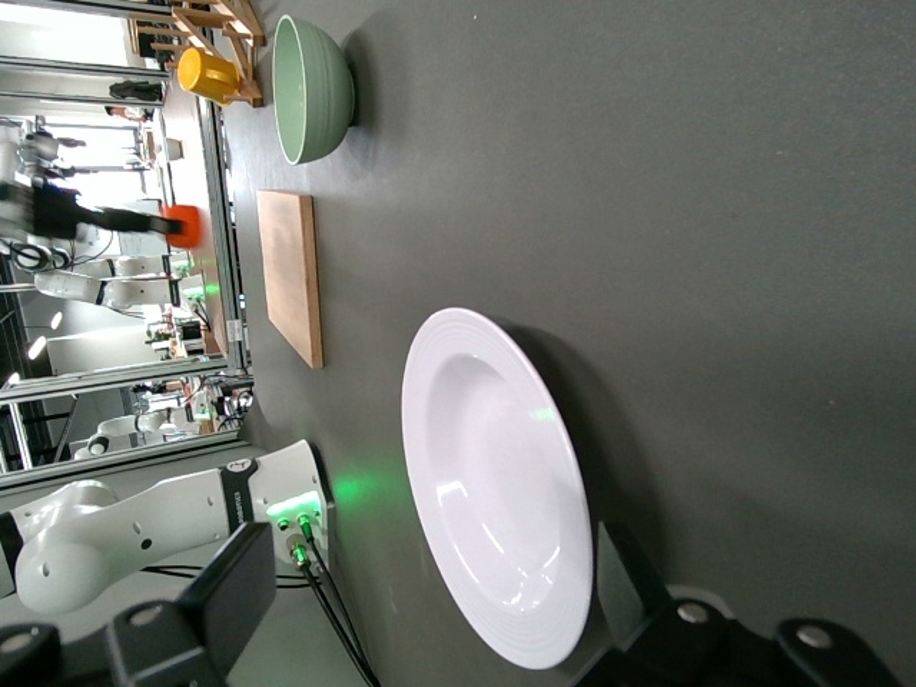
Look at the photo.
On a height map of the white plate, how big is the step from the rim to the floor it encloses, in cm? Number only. 2.9
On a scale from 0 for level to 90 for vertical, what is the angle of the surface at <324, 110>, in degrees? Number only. 74
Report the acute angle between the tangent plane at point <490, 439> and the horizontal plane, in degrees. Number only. 3
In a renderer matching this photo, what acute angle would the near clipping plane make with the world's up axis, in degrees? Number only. 27
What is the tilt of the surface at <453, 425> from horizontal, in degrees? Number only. 27
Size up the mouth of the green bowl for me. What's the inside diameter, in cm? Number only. 12.6
